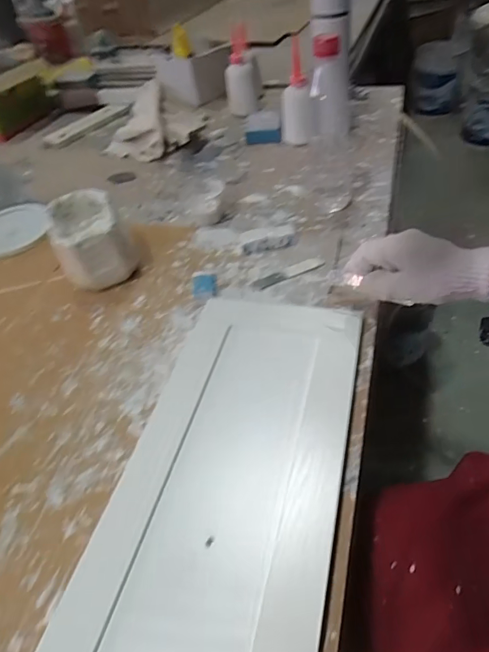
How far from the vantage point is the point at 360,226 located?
578mm

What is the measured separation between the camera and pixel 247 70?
0.849 meters

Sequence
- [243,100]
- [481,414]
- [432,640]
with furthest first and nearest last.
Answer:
1. [481,414]
2. [243,100]
3. [432,640]

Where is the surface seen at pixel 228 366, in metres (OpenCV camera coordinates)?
(-0.015, 0.042, 0.452)

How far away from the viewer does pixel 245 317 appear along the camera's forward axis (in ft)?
1.542

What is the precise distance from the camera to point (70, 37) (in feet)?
4.374

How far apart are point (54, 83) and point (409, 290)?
1.095 m

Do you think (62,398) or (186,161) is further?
(186,161)

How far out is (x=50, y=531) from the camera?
1.179 ft

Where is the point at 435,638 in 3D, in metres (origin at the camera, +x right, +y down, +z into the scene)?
(0.145, 0.236, 0.313)

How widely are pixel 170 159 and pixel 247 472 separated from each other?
620 mm

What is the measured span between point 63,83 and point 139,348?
3.067 ft

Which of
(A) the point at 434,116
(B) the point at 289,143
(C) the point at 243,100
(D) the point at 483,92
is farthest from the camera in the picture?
(A) the point at 434,116

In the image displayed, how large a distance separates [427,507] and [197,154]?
0.708 meters

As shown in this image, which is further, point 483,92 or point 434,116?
point 434,116

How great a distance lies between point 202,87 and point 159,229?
0.492 m

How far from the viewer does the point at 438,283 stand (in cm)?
36.3

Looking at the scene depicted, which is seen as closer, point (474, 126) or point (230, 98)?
point (230, 98)

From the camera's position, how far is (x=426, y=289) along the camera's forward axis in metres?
0.370

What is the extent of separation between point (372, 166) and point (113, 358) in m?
0.516

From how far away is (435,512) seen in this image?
1.247 ft

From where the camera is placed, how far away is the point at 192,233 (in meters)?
0.615

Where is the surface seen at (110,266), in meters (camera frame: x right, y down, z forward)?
(-0.156, -0.071, 0.517)
